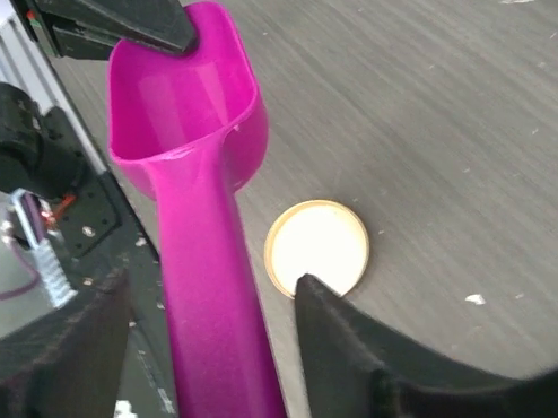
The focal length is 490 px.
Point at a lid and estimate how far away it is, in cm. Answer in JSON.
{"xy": [317, 242], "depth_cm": 40.6}
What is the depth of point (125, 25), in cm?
22.2
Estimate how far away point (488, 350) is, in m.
0.33
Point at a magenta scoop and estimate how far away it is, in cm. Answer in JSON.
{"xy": [185, 102], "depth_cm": 21.3}
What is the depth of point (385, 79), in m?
0.42
